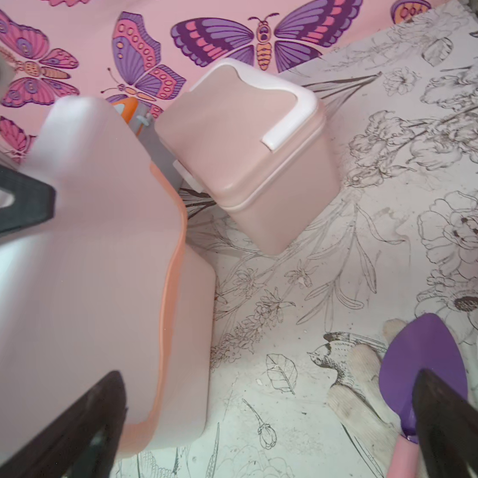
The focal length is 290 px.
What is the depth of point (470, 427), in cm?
7.0
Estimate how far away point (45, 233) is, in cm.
16.4
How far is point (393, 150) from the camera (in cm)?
42.2
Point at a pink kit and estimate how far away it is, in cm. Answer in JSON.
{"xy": [244, 134], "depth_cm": 32.3}
